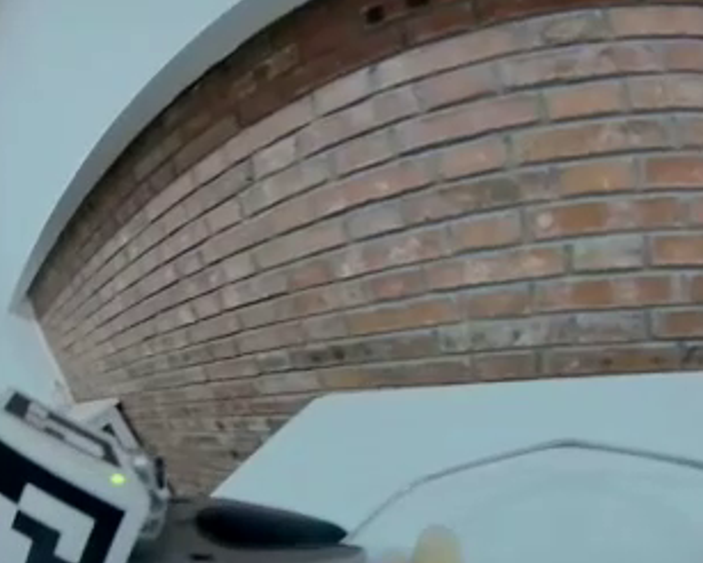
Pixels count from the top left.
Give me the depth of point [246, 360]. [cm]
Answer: 89.2cm.
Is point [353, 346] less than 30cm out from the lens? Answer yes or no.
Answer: No.
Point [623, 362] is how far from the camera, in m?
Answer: 0.446m.
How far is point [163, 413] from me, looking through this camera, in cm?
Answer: 122.4cm.
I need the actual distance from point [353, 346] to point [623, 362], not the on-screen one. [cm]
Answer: 51.4cm.
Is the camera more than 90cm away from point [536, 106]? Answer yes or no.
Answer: No.
